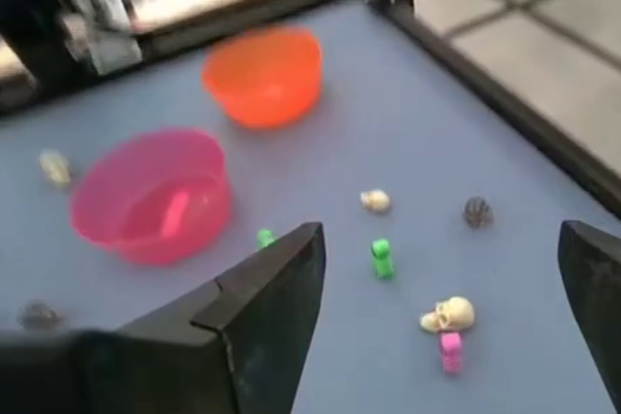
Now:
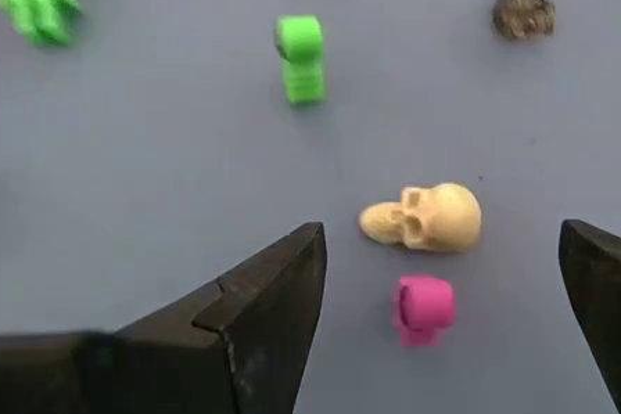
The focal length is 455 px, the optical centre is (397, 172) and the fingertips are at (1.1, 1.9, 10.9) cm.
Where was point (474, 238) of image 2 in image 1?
[472, 319]
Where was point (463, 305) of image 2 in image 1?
[475, 354]
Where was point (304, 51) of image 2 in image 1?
[383, 253]
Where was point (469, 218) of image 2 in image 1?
[466, 309]
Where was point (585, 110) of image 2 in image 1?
[519, 253]
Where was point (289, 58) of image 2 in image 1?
[377, 257]
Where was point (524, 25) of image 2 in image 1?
[478, 219]
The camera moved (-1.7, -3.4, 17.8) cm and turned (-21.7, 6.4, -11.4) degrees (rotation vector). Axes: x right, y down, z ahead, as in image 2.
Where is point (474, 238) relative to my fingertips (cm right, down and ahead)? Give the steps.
In image 1: (472, 319)
Lens distortion: small
With the camera's turn undone = (472, 319) rotated by (21.7, -6.4, 11.4) degrees = (406, 148)
Shift in y = 148 - 238 = -90 px
Pixels from centre = 148 - 172 = -24 px
Depth = (focal length * move down - pixels from centre * move ahead) / shift = (455 * (-3.4) - (-24) * 17.8) / (-90) = (-1547 - (-427.2)) / (-90) = -1119.8 / (-90) = 12.4 cm
Right of the camera = (x - centre x) * depth / focal length = (474 - 397) * 12.4 / 455 = 2.1 cm
Down from the camera = (y - centre y) * depth / focal length = (238 - 172) * 12.4 / 455 = 1.8 cm
Offset = (right, down, depth) - fingertips = (2.1, 1.8, 12.4) - (1.1, 1.9, 10.9) = (1.0, -0.1, 1.5) cm
Between the fingers? maybe
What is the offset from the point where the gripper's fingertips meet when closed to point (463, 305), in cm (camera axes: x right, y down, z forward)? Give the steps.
In image 1: (475, 354)
Lens distortion: small
With the camera's turn undone = (475, 354) rotated by (21.7, -6.4, 11.4) degrees = (401, 179)
Shift in y = 179 - 305 = -126 px
Pixels from centre = 179 - 172 = 7 px
Depth = (focal length * move down - pixels from centre * move ahead) / shift = (455 * (-3.4) - 7 * 17.8) / (-126) = (-1547 - 124.6) / (-126) = -1671.6 / (-126) = 13.3 cm
Right of the camera = (x - centre x) * depth / focal length = (463 - 397) * 13.3 / 455 = 1.9 cm
Down from the camera = (y - centre y) * depth / focal length = (305 - 172) * 13.3 / 455 = 3.9 cm
Offset = (right, down, depth) - fingertips = (1.9, 3.9, 13.3) - (1.1, 1.9, 10.9) = (0.8, 2.0, 2.4) cm
Between the fingers? no
